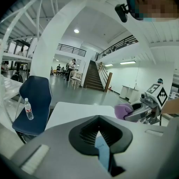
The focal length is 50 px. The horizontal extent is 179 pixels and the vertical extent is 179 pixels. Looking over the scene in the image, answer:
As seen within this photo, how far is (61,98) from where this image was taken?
4.422 ft

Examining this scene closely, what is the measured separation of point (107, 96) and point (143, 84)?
2080 millimetres

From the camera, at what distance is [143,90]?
1871 millimetres

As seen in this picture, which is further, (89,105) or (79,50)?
(79,50)

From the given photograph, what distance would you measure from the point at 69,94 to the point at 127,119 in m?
1.773

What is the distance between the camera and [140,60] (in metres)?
1.944

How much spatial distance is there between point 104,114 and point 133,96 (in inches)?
106.26

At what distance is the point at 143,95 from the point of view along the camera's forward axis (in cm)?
15.2

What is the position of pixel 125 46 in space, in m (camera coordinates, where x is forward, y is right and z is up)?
(1.930, 1.861, 2.367)

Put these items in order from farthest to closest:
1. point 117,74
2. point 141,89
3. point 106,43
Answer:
point 106,43 > point 117,74 > point 141,89

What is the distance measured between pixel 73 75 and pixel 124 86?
2.971m

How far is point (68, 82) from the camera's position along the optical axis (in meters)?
2.320

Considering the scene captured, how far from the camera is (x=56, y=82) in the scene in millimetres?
2468

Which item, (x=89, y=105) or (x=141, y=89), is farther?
(x=141, y=89)

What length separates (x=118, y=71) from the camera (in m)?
3.492

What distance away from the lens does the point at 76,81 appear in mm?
2629

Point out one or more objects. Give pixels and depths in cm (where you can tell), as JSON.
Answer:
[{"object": "notebook", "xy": [103, 153]}, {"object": "cloth", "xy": [123, 111], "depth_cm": 14.1}]

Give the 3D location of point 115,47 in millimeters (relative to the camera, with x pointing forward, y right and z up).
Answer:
(3062, 1823, 3206)
